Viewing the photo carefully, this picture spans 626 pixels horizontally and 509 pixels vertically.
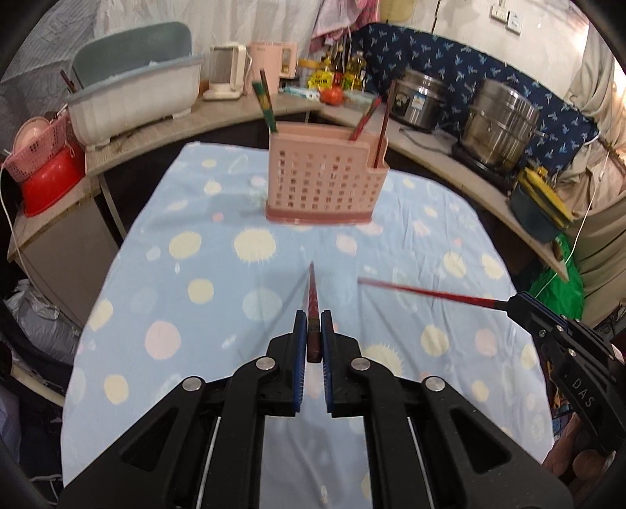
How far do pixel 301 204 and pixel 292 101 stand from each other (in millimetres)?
623

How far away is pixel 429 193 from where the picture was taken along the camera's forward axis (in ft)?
1.697

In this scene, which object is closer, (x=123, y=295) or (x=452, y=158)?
(x=123, y=295)

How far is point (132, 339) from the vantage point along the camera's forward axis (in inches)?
8.24

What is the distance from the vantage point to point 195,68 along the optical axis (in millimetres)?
451

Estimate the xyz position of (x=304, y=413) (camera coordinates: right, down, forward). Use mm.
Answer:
(-9, 161, 205)

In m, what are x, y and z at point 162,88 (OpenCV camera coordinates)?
(-0.393, -0.430, 0.421)

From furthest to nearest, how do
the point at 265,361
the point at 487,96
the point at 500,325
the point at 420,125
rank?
the point at 420,125 > the point at 487,96 > the point at 500,325 > the point at 265,361

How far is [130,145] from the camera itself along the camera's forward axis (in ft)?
1.334

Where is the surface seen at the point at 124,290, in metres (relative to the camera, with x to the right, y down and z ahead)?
(-0.255, 0.049, 0.248)

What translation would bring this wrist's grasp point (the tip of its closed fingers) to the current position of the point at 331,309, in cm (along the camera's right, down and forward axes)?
(2.3, 3.5, 16.5)

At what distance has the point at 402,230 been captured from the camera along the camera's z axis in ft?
1.367

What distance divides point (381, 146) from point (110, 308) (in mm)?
473

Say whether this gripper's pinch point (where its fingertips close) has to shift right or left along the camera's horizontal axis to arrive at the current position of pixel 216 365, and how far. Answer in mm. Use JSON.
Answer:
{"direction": "left", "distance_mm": 103}

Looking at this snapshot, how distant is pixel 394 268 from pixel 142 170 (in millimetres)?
629

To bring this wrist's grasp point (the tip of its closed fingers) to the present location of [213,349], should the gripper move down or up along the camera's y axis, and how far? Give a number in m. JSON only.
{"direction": "down", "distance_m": 0.070}

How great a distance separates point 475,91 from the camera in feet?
1.982

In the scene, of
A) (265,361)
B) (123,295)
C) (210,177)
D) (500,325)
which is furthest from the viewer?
(210,177)

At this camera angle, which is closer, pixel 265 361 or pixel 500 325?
pixel 265 361

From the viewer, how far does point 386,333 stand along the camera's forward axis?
0.282m

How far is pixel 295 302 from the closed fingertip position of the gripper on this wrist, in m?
0.168

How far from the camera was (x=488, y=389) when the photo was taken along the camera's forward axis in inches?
9.05

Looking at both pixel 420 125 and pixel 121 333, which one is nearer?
pixel 121 333

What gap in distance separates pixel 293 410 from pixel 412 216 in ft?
1.495

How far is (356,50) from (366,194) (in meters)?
1.323

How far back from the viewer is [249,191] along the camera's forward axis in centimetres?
42.6

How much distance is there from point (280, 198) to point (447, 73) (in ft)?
3.877
